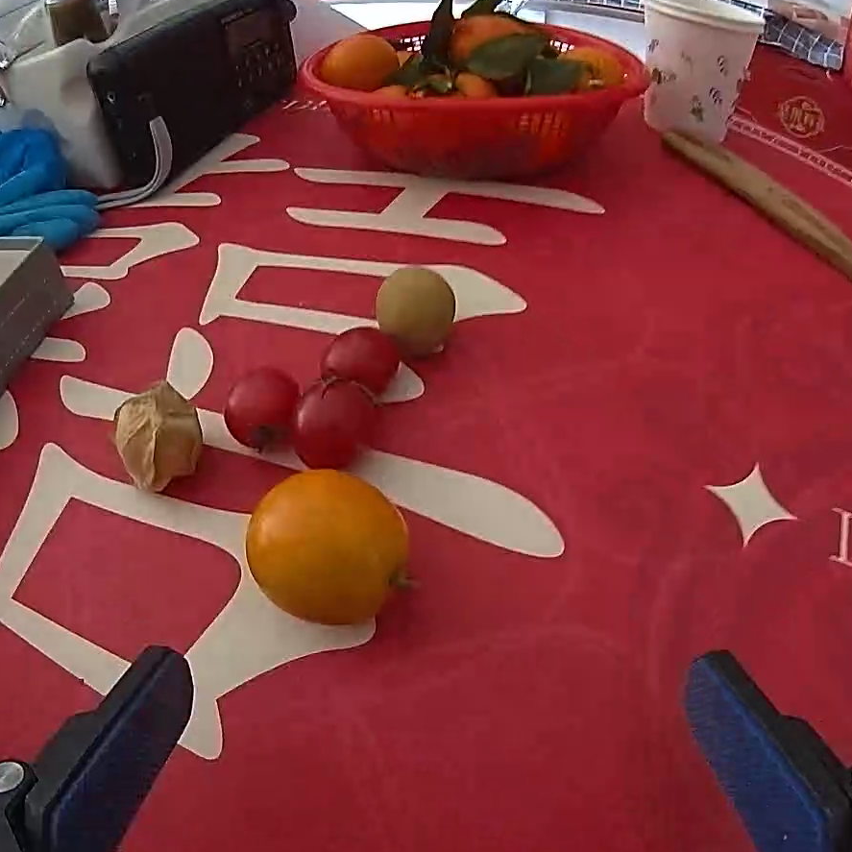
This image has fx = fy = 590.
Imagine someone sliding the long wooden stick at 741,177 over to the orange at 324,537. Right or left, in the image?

left

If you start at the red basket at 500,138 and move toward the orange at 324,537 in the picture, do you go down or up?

down

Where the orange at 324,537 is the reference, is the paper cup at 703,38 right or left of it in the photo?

right

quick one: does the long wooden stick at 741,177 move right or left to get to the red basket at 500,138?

left

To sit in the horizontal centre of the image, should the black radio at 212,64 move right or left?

right

